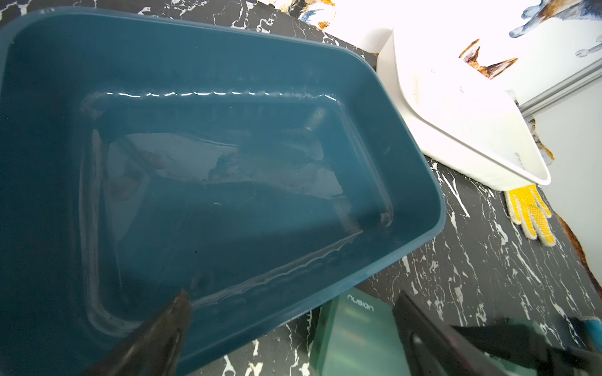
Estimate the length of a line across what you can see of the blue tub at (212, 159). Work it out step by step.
Real size ~ 24.3 cm
Edge pixels: (222, 27), (222, 354)
Apparent size = 354 - 27 = 327 px
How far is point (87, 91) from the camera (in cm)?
18.8
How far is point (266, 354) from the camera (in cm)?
18.1
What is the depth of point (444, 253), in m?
0.31
